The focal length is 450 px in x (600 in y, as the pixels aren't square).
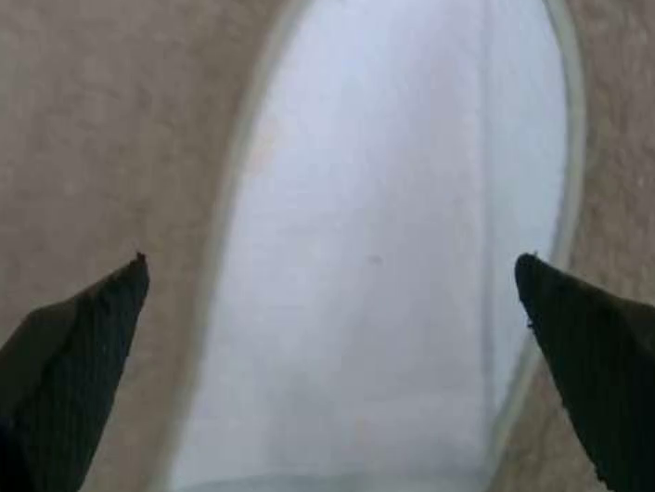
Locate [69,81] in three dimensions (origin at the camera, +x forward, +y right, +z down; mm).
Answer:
(165, -98, -47)

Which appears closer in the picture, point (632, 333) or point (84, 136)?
point (632, 333)

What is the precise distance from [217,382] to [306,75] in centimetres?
8.9

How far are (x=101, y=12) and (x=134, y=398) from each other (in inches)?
4.33

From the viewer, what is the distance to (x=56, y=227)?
0.16 meters

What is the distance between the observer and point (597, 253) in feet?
0.53

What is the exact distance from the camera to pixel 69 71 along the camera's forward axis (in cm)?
16.6

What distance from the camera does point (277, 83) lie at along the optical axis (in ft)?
0.54

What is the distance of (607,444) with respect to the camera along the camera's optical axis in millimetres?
92

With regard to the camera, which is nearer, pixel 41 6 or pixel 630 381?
pixel 630 381

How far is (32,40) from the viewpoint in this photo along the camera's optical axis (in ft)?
0.55

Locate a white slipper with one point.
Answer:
(399, 265)

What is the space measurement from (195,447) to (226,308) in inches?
1.51

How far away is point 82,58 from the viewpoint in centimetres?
16.6

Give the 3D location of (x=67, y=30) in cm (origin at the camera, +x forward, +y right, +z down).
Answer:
(16.7, -10.0, -6.2)

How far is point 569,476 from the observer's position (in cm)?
15.3

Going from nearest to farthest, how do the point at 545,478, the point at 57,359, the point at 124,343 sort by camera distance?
the point at 57,359 → the point at 124,343 → the point at 545,478

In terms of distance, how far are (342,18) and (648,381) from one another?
0.13 m
